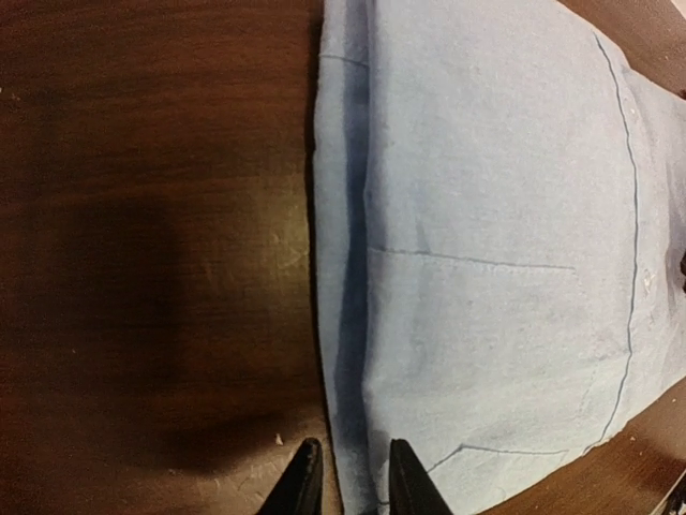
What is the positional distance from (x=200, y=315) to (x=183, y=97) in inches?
2.64

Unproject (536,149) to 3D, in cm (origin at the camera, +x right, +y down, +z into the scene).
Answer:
(6.4, -4.1, 11.0)

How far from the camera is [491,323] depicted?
107 mm

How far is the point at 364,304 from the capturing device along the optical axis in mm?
110

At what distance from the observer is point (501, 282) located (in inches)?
4.28

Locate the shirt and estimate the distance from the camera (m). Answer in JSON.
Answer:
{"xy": [482, 247], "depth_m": 0.106}

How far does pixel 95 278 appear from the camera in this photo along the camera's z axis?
8.7 cm

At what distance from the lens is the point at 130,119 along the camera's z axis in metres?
0.088

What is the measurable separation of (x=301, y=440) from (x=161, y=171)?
0.316ft

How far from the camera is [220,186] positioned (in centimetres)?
10.0

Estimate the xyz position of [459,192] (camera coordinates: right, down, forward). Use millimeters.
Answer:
(32, -22, 102)

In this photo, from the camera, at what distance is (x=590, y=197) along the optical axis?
12.2 cm

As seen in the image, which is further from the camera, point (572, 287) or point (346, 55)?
point (572, 287)

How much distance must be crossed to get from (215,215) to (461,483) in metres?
0.122

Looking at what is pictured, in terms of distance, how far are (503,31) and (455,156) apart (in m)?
0.057

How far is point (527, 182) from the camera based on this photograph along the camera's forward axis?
0.363 feet
